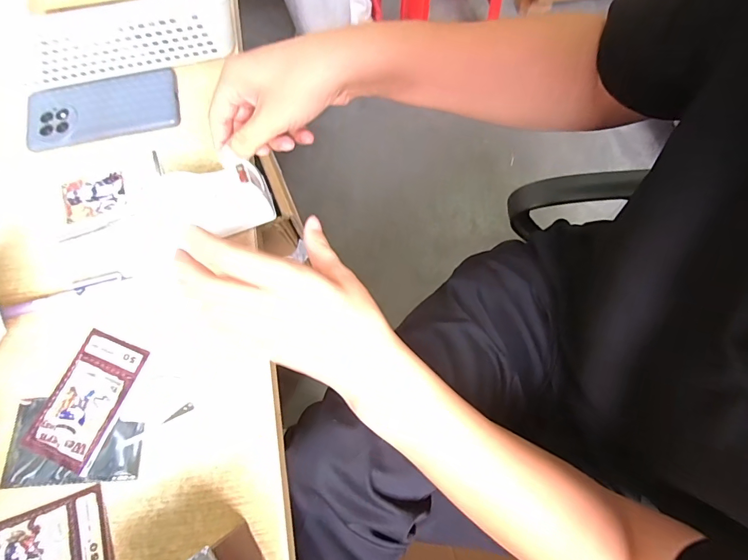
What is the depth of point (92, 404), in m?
0.361
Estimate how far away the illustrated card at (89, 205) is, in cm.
42.2
